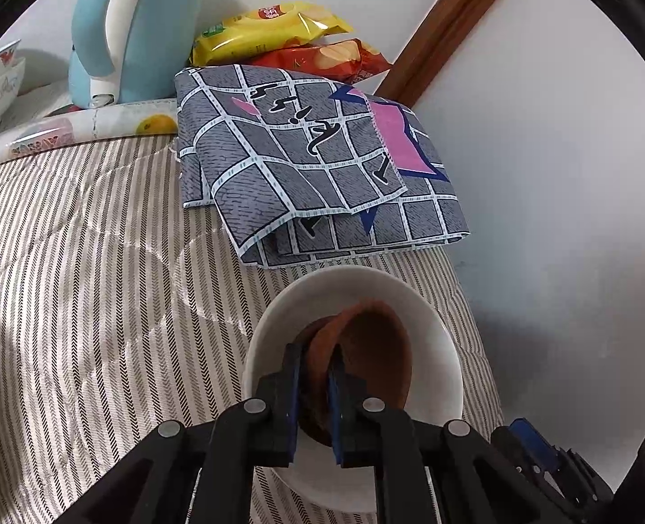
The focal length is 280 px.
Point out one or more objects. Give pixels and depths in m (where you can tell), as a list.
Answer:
- folded grey checked cloth (317, 162): 0.211 m
- blue kettle (132, 36)
- white bowl (434, 329): 0.152 m
- brown wooden bowl (371, 351): 0.137 m

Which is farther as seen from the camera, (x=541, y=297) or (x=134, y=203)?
(x=541, y=297)

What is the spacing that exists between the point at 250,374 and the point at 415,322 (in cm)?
10.0

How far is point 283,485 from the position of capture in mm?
120

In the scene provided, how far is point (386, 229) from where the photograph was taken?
24.8 centimetres

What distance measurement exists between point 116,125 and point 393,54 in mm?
462

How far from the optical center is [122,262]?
14.4 centimetres

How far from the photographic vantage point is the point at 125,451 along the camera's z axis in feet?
0.302

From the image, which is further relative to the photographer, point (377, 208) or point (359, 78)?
point (359, 78)

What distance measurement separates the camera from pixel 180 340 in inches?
5.47

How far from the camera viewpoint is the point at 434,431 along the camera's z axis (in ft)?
0.221

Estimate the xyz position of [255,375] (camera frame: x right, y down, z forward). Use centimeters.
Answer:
(-2.7, 4.5, 10.2)

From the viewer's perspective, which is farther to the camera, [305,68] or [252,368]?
[305,68]

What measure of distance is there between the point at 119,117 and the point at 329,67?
0.197m

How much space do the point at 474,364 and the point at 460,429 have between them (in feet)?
0.704

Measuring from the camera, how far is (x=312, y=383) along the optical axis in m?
0.100

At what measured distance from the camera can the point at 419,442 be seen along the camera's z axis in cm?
6.4

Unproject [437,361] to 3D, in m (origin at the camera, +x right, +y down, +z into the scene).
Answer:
(0.070, 0.058, 0.148)
